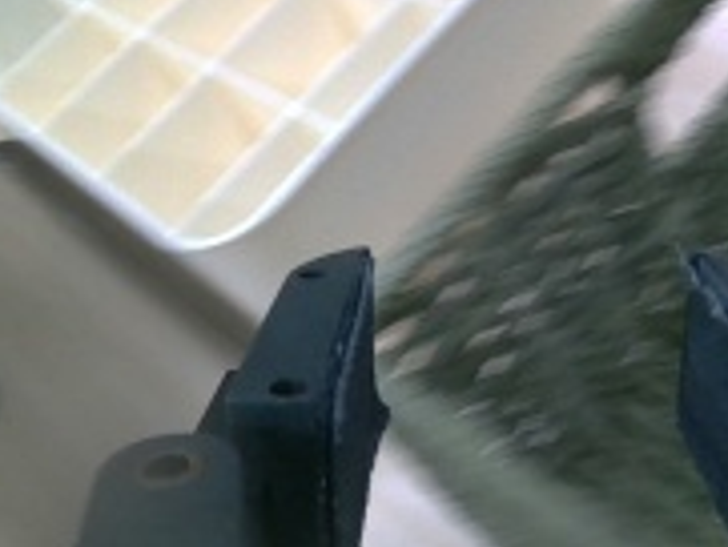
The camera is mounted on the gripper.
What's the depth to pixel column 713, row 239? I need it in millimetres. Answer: Around 235 millimetres.
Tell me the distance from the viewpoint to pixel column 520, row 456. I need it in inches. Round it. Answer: Around 8 inches.
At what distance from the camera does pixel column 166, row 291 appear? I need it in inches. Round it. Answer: Around 14 inches.
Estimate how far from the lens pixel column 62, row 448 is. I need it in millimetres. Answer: Around 339 millimetres.
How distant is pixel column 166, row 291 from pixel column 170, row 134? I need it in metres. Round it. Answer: Around 0.06 metres.
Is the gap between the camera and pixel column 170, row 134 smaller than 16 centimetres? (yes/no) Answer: No.
